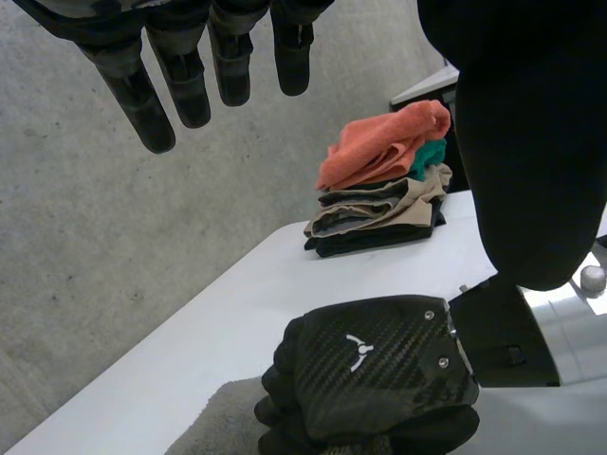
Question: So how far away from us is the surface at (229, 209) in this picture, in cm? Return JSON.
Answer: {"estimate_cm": 90.2}

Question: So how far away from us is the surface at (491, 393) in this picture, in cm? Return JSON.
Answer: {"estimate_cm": 30.7}

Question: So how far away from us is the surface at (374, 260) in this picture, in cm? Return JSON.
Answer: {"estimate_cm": 61.0}

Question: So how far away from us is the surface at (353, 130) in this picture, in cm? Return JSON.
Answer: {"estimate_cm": 69.1}

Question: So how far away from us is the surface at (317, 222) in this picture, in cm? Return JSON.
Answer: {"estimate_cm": 65.9}

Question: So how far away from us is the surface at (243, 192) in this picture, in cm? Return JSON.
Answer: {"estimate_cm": 94.4}

